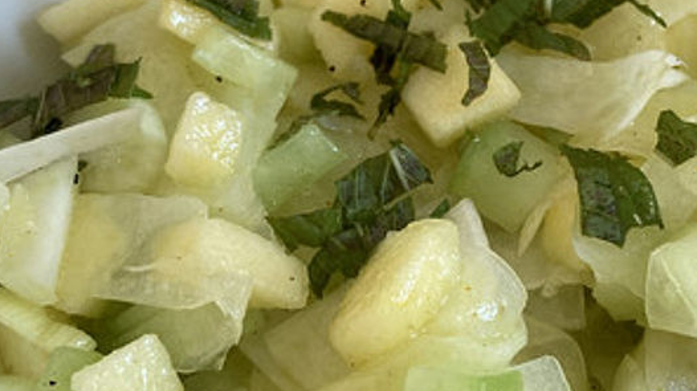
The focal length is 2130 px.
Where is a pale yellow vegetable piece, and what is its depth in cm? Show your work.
Position in the image: (229, 259)
Endpoints: (154, 237), (306, 284)
Apparent span = √((306 - 154)² + (284 - 237)²) = 159 px
True span ≈ 2.2 cm
Depth = focal length × true span / apparent span = 2130 × 2.2 / 159 = 29.5 cm
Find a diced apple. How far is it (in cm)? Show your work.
Position in the image: (398, 290)
Endpoints: (342, 355), (453, 224)
Apparent span = √((453 - 342)² + (355 - 224)²) = 172 px
True span ≈ 2.3 cm
Depth = focal length × true span / apparent span = 2130 × 2.3 / 172 = 28.5 cm
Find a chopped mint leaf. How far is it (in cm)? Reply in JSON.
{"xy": [52, 100], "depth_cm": 31.9}
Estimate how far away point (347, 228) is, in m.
0.30
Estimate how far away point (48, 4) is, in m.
0.35
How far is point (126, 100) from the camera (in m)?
0.31
